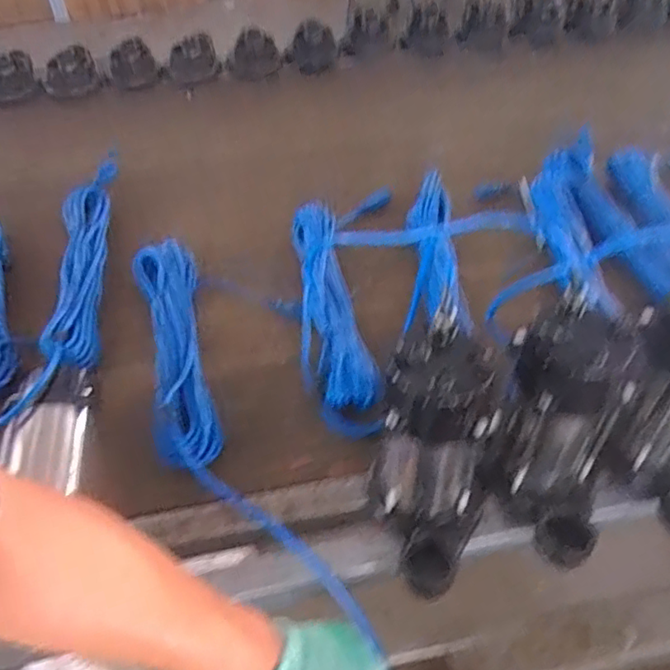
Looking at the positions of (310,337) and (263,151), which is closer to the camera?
(310,337)

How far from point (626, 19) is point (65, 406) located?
136.0cm

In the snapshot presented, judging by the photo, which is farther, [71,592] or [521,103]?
[521,103]

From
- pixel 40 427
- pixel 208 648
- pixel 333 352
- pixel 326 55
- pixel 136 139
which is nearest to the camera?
pixel 208 648

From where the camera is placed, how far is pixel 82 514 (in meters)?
0.380

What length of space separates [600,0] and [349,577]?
1339 mm

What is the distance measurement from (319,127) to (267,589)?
0.930m

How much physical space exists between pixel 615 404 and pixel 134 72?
1.155 metres

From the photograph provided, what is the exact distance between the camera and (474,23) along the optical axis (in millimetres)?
1272

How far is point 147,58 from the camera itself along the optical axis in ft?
4.108

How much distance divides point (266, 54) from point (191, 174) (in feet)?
1.288

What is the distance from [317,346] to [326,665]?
1.248ft

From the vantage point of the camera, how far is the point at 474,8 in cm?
126.3

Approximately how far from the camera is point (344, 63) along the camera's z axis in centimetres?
129.5

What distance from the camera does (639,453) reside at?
2.040 ft

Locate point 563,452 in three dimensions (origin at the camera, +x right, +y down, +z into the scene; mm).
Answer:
(227, 117, 601)

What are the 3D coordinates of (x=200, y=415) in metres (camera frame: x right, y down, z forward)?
(-0.156, 0.094, 0.705)

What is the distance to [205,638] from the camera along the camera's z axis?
422 millimetres

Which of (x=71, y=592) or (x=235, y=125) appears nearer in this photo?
(x=71, y=592)

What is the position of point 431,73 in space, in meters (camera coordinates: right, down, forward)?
(0.204, -0.555, 1.288)

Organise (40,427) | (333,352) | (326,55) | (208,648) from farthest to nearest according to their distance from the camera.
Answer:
(326,55) → (333,352) → (40,427) → (208,648)

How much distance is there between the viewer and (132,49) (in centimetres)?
122.9

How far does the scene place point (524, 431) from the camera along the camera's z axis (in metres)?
0.599
